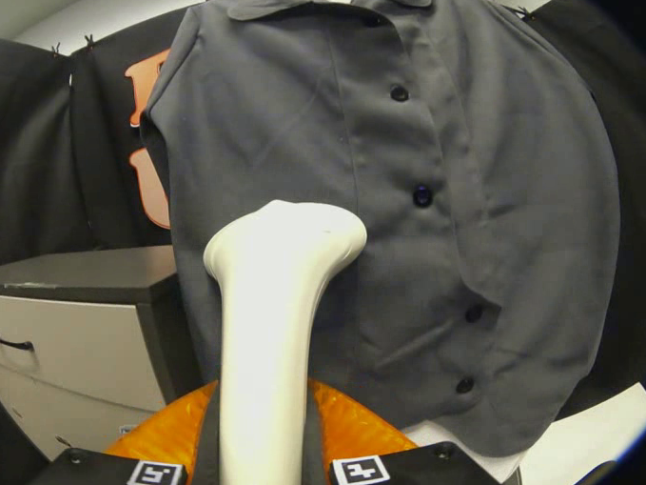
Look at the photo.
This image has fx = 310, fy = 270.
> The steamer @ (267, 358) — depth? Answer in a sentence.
Seen from the camera, the steamer @ (267, 358) lies at a depth of 10.3 centimetres.
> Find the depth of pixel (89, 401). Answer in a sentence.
In this image, the depth of pixel (89, 401) is roughly 28.0 centimetres.
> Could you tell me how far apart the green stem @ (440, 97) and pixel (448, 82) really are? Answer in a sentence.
I don't see any green stem in this image.
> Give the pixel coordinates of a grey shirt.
(386, 214)
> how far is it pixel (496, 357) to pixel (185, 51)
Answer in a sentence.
Taking depth into account, pixel (496, 357) and pixel (185, 51) are 47.8 centimetres apart.
